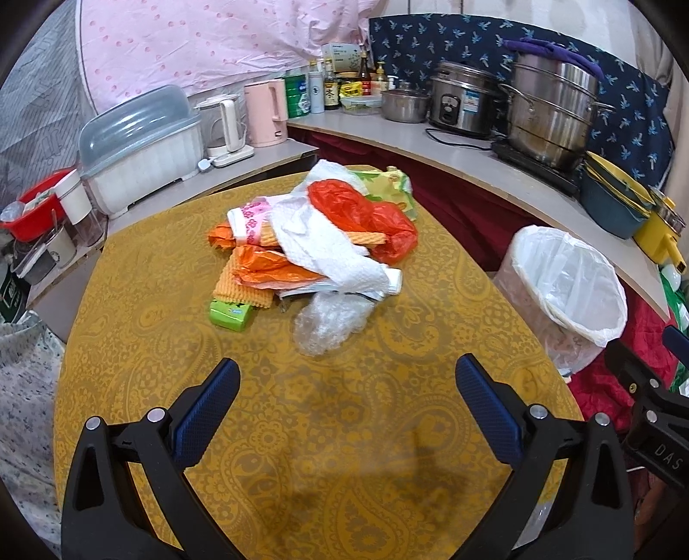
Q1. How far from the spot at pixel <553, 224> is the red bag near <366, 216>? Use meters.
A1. Roughly 0.403 meters.

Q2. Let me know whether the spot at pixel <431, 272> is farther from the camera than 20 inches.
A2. No.

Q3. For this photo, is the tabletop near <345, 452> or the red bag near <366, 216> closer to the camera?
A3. The tabletop.

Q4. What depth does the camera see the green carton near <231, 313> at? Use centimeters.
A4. Roughly 26.8 centimeters.

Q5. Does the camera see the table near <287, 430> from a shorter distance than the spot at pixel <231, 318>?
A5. Yes.

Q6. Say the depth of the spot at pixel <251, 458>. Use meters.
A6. Roughly 0.186 meters.

